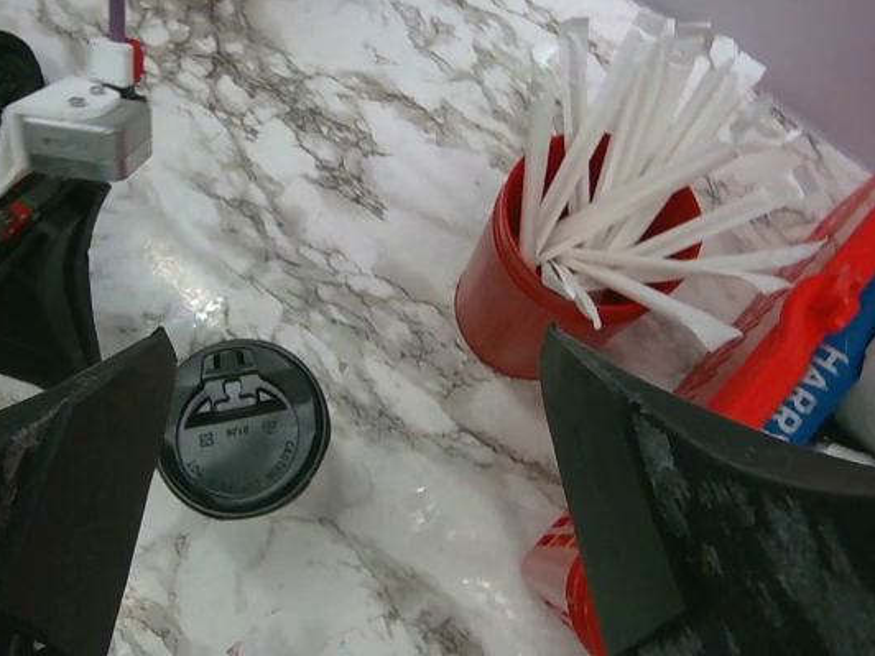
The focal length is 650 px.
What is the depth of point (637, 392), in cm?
10.4
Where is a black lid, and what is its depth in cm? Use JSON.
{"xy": [247, 433], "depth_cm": 32.1}
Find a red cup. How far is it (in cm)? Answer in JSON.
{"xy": [505, 309], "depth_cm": 37.1}
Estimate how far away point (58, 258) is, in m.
0.301
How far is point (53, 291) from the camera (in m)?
0.309
